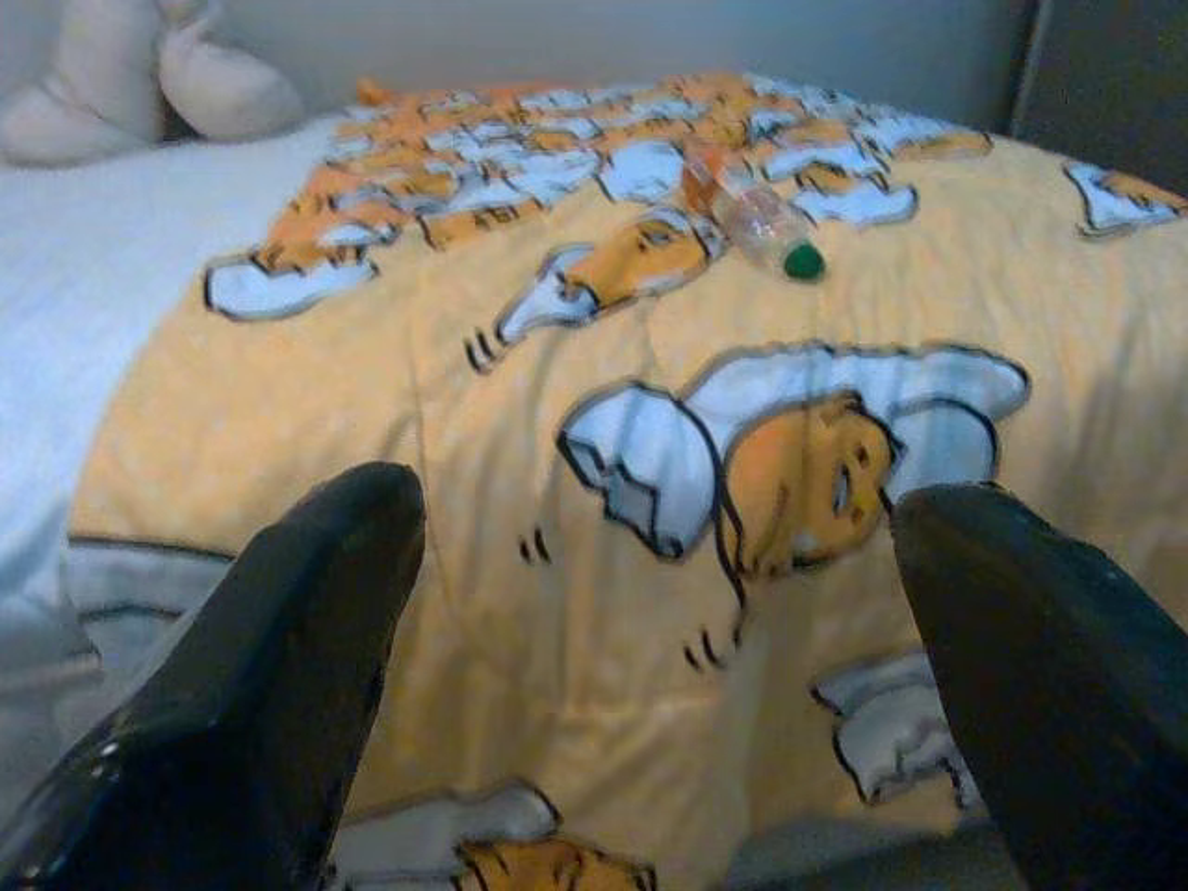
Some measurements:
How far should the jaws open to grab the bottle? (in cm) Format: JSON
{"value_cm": 5.5}
